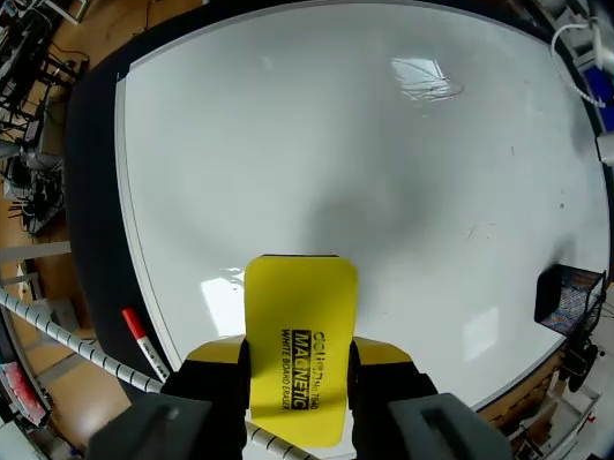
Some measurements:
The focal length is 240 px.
viewer distance to the spot at [222, 203]:
21 cm
camera depth of the spot at [232, 258]:
21 cm
deeper object, the spot at [435, 181] vs the spot at [319, 440]:
the spot at [435, 181]
